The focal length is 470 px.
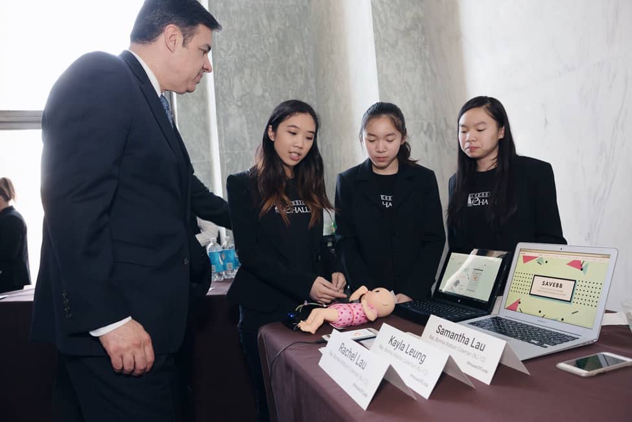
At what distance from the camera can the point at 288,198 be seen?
168 cm

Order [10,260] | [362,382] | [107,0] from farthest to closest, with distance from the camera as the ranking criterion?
[107,0]
[10,260]
[362,382]

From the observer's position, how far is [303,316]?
1.31 metres

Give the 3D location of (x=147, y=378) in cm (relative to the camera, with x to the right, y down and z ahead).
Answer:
(-36, 36, 102)

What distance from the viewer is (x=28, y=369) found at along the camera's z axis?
8.21ft

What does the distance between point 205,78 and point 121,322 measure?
132 inches

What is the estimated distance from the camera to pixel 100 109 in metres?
0.94

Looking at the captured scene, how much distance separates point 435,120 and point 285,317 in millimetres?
1833

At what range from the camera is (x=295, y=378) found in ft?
3.39

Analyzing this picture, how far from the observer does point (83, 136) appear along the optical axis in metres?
0.91

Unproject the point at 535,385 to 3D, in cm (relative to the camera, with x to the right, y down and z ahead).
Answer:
(37, 29, 79)

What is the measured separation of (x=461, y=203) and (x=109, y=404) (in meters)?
1.29

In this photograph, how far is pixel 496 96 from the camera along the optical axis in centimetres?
245

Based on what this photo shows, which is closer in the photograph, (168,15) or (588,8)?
(168,15)

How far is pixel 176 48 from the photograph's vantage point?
1.14 metres

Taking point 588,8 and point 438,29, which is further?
point 438,29

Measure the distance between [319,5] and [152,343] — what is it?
3458 mm

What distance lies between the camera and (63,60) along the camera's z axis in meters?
4.16

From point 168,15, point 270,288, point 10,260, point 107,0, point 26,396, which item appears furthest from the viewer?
point 107,0

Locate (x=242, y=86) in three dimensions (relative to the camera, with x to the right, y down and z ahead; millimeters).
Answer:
(-594, -998, 3787)

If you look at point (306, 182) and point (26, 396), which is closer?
point (306, 182)

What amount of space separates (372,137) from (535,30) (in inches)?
41.8

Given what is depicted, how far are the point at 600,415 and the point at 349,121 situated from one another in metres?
2.97
